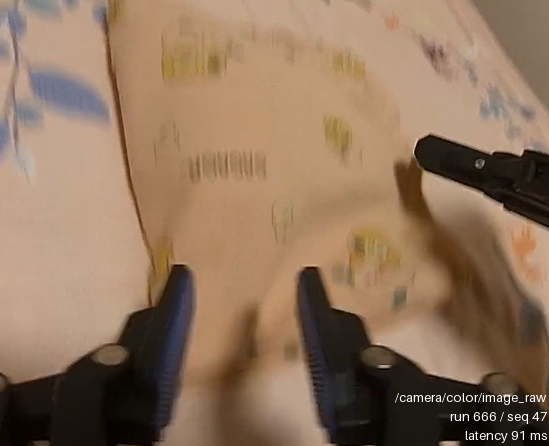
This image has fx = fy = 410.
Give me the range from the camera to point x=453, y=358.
Roughly 0.192 m from the viewpoint.
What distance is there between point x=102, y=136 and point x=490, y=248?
Roughly 0.273 m.
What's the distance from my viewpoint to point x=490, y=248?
Around 0.280 m.
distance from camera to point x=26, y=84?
0.179 m or so.
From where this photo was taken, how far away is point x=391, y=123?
I'd say 0.254 m.
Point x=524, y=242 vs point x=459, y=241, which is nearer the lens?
Point x=459, y=241.
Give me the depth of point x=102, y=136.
Close to 0.182 m.
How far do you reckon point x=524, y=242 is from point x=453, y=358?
roughly 0.179 m
